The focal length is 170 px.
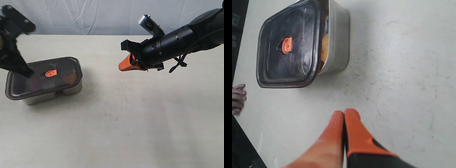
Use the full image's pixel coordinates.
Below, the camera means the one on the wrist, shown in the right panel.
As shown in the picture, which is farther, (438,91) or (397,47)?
(397,47)

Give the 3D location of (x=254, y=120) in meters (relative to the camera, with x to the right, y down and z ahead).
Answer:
(-0.288, 0.142, 0.568)

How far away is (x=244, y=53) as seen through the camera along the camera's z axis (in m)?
0.698

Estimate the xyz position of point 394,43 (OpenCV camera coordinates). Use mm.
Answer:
(74, -49, 252)

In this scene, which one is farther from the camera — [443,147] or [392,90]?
[392,90]

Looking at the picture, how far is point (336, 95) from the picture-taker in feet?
1.062

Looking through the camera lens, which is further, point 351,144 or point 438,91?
point 438,91

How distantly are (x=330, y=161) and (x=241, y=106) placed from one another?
0.712m

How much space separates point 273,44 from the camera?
1.091ft

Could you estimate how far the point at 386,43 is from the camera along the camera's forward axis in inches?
10.23

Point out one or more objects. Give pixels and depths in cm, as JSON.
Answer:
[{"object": "yellow cheese", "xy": [324, 47], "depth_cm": 25.1}]

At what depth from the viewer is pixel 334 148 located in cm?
7.3

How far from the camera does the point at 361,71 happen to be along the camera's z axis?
0.288 m

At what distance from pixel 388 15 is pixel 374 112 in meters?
0.149

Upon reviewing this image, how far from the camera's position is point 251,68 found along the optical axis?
0.632 meters

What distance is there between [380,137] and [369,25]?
0.578ft

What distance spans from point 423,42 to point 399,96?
0.078 metres

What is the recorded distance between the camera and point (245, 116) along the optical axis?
2.069 ft
